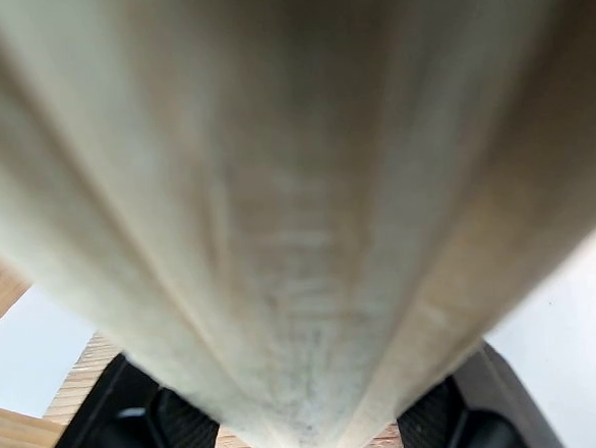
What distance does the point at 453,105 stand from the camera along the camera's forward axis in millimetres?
38

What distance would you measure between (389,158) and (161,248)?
0.125 ft

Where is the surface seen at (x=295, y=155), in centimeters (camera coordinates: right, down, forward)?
(0.0, -0.8, 3.9)

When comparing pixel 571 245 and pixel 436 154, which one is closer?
pixel 436 154

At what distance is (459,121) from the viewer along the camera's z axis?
0.038 m

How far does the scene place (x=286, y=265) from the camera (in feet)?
0.151

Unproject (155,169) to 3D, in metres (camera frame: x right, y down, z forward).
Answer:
(-0.019, -0.007, 0.042)

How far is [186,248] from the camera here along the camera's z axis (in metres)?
0.048

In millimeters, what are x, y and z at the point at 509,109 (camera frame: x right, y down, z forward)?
(26, -14, 39)

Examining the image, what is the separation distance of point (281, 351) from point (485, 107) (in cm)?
4.9

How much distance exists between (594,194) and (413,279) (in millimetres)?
28

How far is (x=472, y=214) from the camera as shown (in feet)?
0.142

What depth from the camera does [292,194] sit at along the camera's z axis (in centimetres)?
4.0

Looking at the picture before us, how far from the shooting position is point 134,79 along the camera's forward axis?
0.131ft

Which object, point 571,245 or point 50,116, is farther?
point 571,245

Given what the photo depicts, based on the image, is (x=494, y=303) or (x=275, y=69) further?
(x=494, y=303)

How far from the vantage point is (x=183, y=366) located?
56mm

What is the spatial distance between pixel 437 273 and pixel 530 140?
0.023 m

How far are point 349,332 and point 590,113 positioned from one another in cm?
4.6

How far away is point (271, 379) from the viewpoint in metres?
0.059
